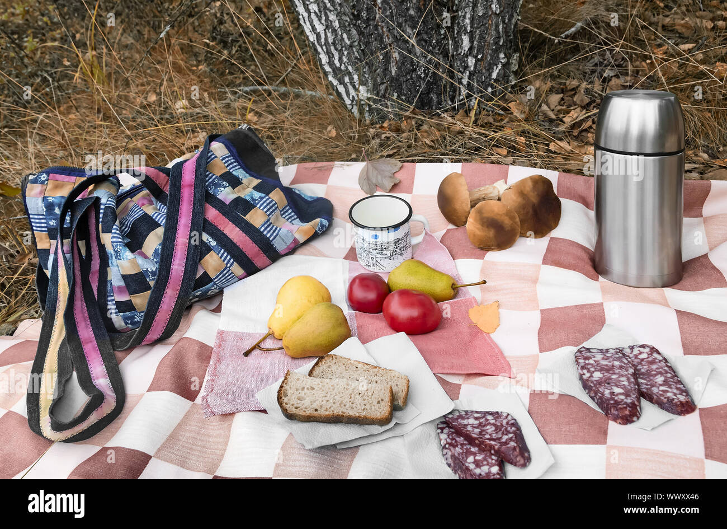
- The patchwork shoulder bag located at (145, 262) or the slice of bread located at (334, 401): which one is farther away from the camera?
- The patchwork shoulder bag is the farther one.
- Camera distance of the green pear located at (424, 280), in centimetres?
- Looks like 101.3 cm.
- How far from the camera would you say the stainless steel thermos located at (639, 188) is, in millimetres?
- About 966 mm.
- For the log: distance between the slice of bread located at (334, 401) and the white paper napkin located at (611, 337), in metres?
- roughly 0.328 m
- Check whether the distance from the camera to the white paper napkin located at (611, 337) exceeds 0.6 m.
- yes
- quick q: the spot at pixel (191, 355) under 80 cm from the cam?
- no
